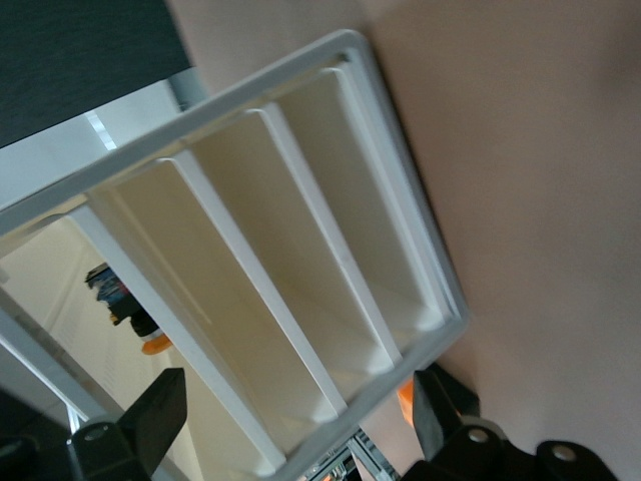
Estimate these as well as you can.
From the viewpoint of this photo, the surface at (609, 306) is 24.2 cm away.
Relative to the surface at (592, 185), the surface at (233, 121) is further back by 4.8 cm.
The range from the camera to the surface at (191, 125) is 23.2 cm.
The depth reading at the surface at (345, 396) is 35.1 cm.
